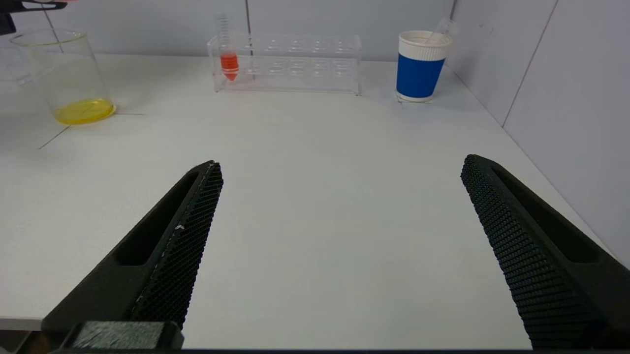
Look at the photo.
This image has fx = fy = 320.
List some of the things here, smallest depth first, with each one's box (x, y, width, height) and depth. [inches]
1. clear plastic beaker: [11, 29, 104, 95]; 15.2 in
2. blue paper cup: [396, 31, 56, 71]; 18.2 in
3. plastic centrifuge tube: [215, 12, 24, 69]; 19.8 in

